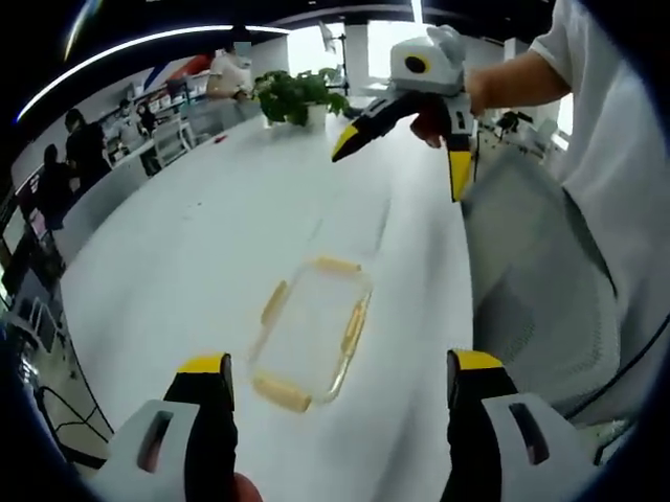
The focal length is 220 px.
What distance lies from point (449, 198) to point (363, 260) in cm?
27.1

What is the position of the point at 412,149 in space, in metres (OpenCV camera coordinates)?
(0.236, -0.337, 0.645)

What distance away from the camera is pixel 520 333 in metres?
0.175

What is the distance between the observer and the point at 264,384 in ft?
0.672

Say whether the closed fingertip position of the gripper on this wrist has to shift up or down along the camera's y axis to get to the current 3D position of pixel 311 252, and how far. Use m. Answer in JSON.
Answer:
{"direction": "up", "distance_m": 0.050}

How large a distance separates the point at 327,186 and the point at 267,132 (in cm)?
64.0

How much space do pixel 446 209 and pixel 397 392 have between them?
1.161 ft

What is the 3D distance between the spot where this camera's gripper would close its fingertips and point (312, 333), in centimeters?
13.7

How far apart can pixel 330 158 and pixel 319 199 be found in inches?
8.51

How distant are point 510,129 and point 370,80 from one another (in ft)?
11.078

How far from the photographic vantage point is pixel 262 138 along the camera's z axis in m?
0.808

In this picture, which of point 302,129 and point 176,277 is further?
point 302,129

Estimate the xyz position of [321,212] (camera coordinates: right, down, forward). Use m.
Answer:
(-0.035, -0.074, 0.411)

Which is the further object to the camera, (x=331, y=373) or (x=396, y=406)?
(x=331, y=373)

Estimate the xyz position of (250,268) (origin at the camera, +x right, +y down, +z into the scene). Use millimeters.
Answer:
(-138, 25, 323)

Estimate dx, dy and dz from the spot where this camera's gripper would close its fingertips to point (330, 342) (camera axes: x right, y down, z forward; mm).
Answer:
(-9, 53, 117)

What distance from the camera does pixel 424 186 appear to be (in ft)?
1.554

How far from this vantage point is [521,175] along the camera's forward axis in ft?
0.920

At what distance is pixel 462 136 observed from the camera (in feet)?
0.580

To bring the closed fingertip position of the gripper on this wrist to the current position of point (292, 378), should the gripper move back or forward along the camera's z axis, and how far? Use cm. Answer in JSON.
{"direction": "forward", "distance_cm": 8.7}

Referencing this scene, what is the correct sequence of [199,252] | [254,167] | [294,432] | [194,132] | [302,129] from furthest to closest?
[194,132] > [302,129] > [254,167] > [199,252] > [294,432]

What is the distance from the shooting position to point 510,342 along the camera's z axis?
0.183m

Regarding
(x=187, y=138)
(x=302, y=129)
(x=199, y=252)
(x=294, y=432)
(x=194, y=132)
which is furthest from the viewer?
(x=187, y=138)

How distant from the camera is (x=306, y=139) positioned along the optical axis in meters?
0.732

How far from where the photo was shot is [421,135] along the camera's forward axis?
0.239 meters

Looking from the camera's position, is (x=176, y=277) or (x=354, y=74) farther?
(x=354, y=74)

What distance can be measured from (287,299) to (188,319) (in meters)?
0.156
